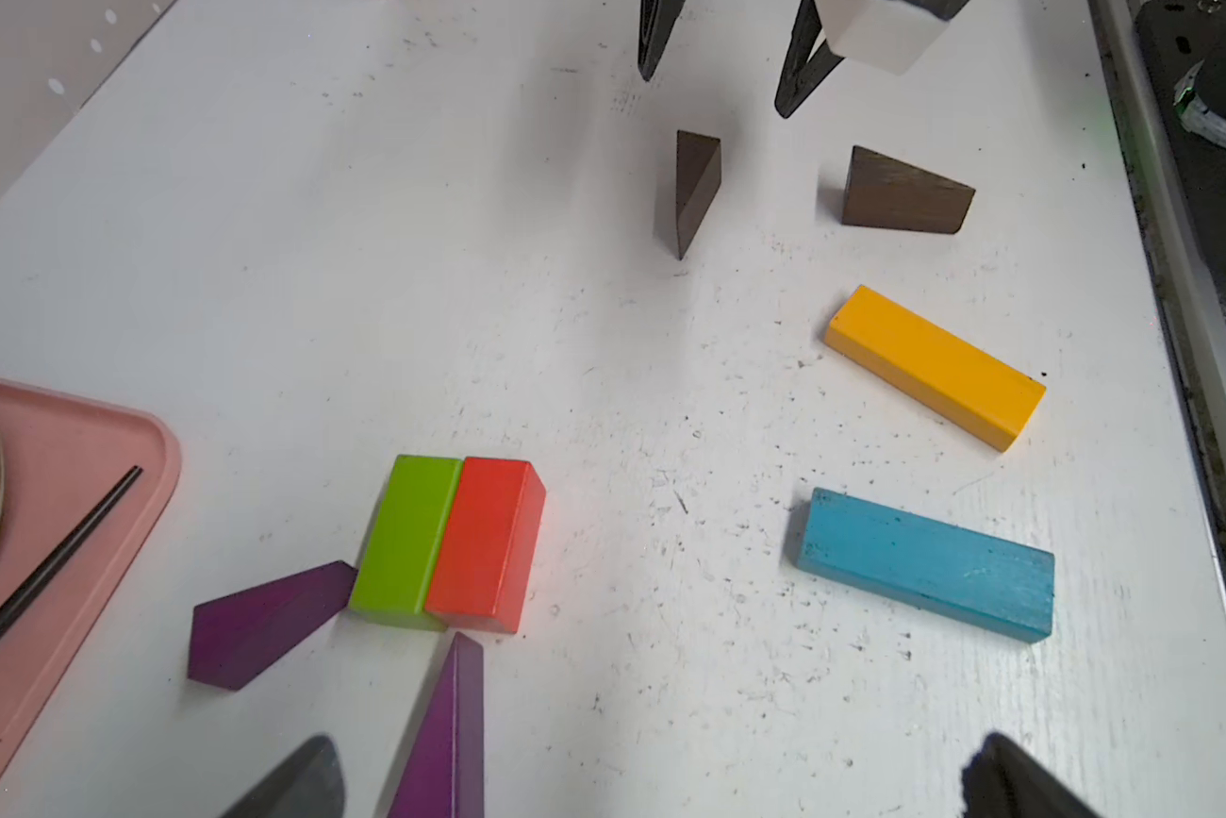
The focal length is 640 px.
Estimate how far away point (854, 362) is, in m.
0.30
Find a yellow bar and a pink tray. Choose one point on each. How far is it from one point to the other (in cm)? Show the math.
Yellow bar: pixel (929, 362), depth ~ 28.1 cm
Pink tray: pixel (74, 442), depth ~ 32.3 cm
Difference across the image ~ 41.8 cm
Depth difference = 32.3 - 28.1 = 4.2 cm
Total distance = sqrt(difference across the image**2 + depth difference**2) = sqrt(41.8**2 + 4.2**2) = 42.0 cm
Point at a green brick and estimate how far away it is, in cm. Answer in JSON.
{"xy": [425, 476], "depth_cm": 26.3}
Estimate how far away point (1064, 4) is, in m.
0.41
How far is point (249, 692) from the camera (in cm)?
25.8
